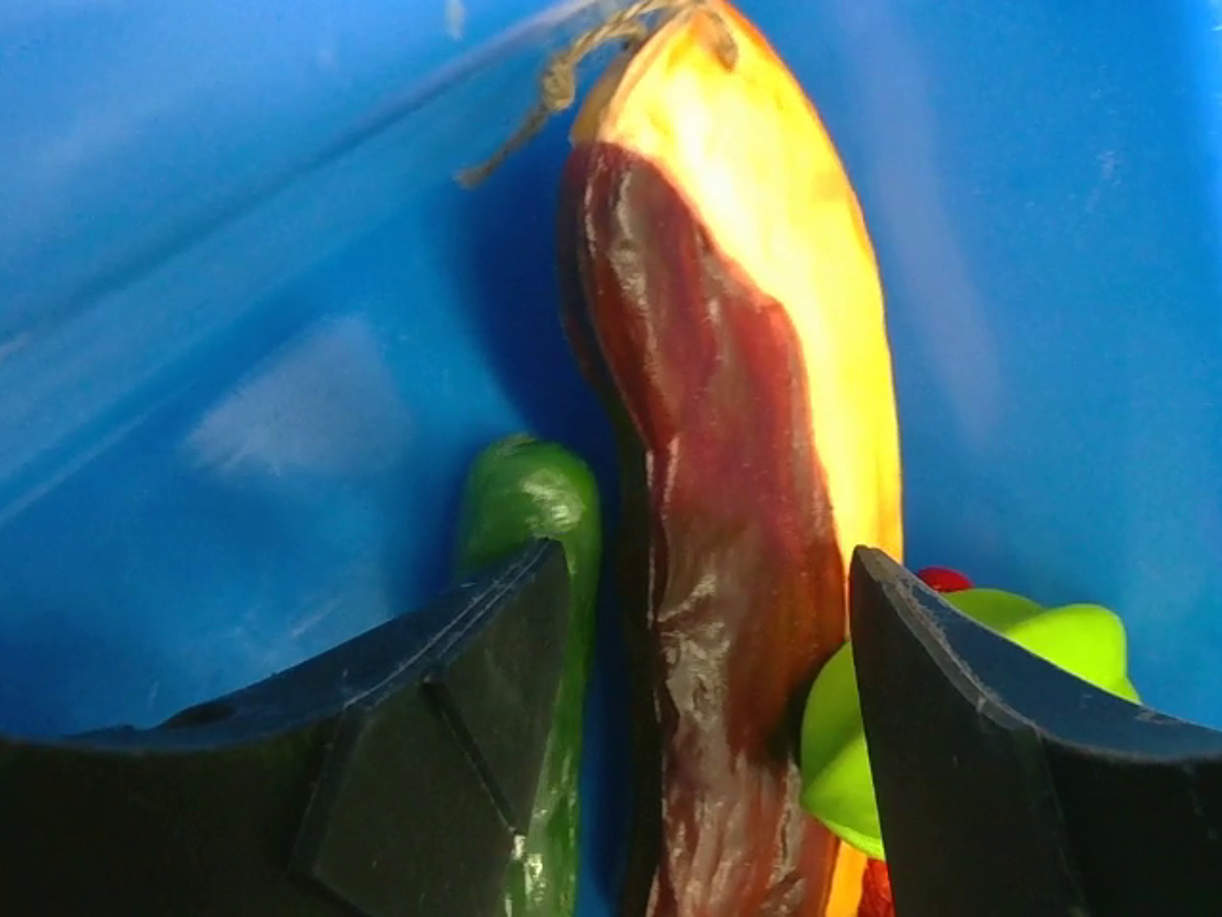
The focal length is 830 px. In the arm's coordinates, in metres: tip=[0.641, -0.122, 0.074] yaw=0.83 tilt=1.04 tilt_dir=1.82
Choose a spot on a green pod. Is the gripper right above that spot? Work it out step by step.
Green pod: pixel (531, 497)
Going straight down, the gripper lands at: (693, 557)
Offset right in the image ≈ -0.024 m
Offset up in the image ≈ 0.011 m
Image right, in the arm's axes = (cos(yaw), sin(yaw)) = (cos(0.83), sin(0.83)) = (0.675, 0.738)
Image up, in the arm's axes = (-sin(yaw), cos(yaw)) = (-0.738, 0.675)
Move = offset right × image right + offset up × image up = -0.024 × (0.675, 0.738) + 0.011 × (-0.738, 0.675) = (-0.024, -0.010) m
New position = tip + move = (0.641, -0.122) + (-0.024, -0.010) = (0.617, -0.132) m
Distance to move = √((-0.024)² + (-0.010)²) = 0.026 m
Lined up (within 0.02 m)? 0.026 ≥ 0.02, so no
